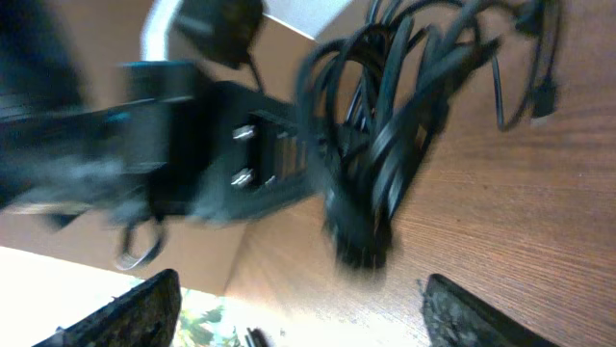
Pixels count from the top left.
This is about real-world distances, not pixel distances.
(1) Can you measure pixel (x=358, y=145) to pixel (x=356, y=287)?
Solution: I get 25.8 centimeters.
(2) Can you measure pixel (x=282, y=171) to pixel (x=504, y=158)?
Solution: I get 18.9 centimeters.
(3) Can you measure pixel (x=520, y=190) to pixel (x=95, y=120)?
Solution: I get 26.7 centimeters.
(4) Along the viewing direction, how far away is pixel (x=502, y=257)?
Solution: 21.6 centimeters.
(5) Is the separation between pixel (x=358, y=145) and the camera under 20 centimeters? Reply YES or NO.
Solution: YES
